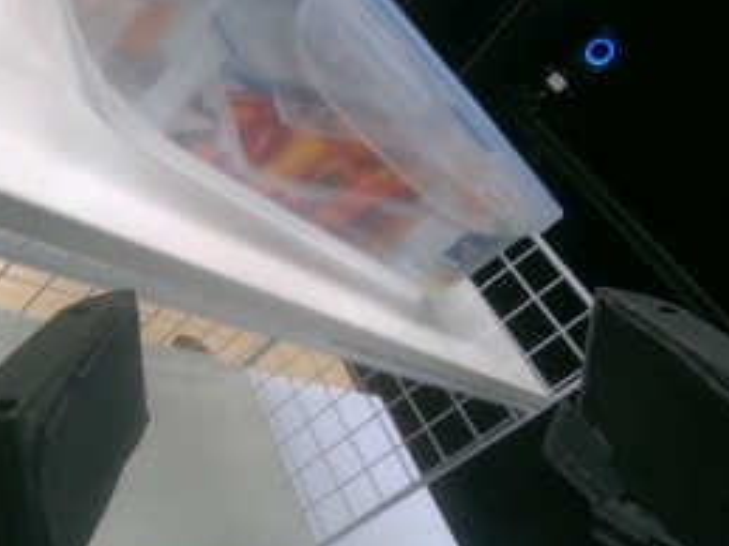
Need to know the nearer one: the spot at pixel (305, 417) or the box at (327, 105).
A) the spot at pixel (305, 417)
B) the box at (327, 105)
B)
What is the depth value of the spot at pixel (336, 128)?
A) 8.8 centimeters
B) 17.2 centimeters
B)
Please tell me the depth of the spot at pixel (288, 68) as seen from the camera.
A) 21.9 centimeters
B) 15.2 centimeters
B)
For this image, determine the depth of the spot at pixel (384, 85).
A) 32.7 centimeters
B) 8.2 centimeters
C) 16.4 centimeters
C)
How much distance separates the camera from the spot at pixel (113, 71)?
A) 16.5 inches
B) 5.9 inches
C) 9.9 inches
B)
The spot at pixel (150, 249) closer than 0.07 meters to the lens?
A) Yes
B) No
B)
